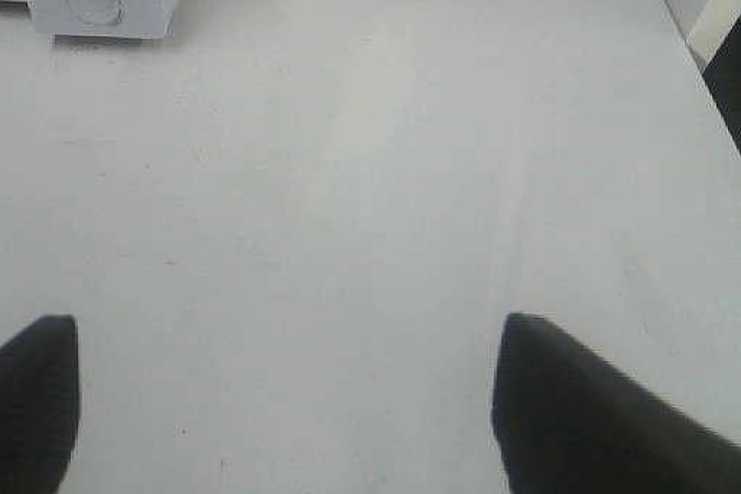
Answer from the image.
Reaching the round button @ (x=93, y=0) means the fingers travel 125 mm left, 10 mm up and 403 mm forward.
